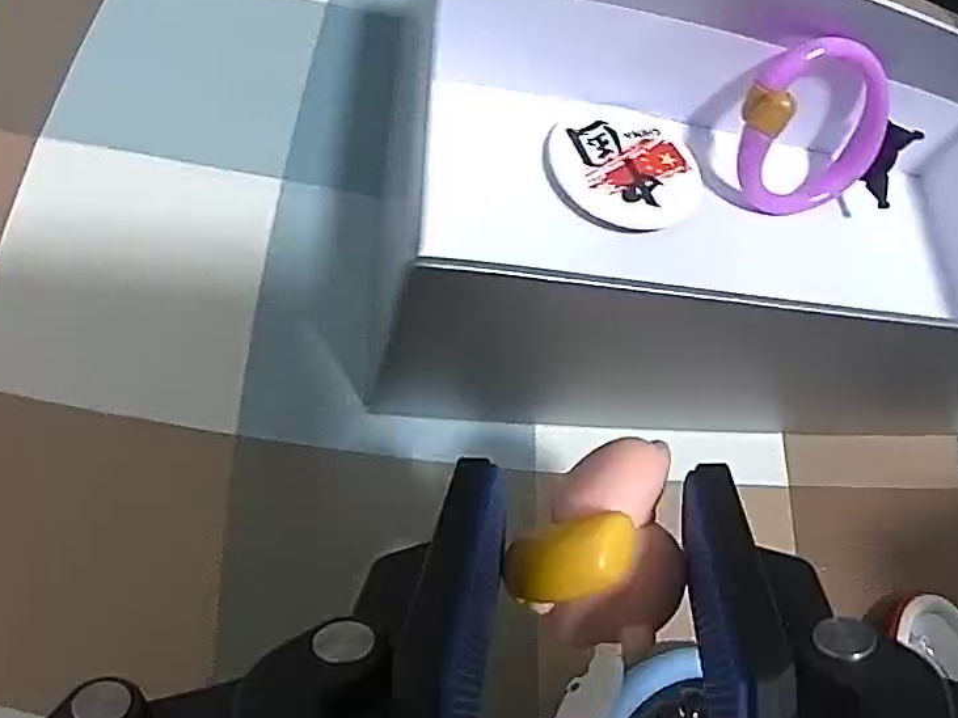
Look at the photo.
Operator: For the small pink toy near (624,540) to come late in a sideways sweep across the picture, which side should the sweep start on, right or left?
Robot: Left
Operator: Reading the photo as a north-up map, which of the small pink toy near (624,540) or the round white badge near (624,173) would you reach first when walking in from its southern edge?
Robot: The small pink toy
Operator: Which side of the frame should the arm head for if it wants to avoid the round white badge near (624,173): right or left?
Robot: Left
